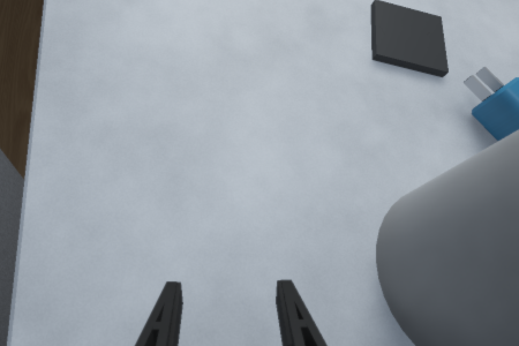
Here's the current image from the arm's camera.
Tool tip up/down in camera frame to the tile: up
side shift to align with the tile (cm; count right as positive): 11.0
the charger depth (cm): 20.7
the charger up/down offset (gripper frame) (cm; positive means down): -3.6
